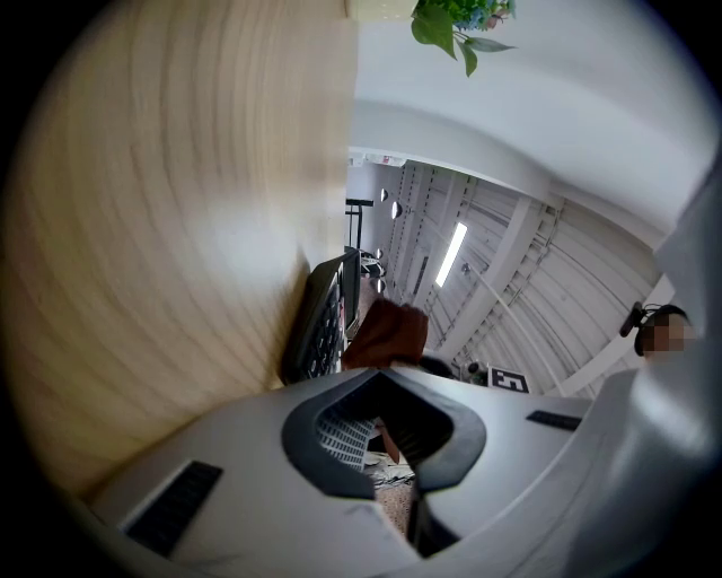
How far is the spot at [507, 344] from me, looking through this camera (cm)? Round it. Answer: around 214 centimetres
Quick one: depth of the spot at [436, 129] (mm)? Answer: around 838 millimetres
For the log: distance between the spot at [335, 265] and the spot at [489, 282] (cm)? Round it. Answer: around 266 centimetres
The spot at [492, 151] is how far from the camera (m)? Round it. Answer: around 0.92 metres
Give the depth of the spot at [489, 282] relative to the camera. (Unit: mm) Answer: around 2193 millimetres
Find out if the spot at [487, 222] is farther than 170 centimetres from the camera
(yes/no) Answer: yes
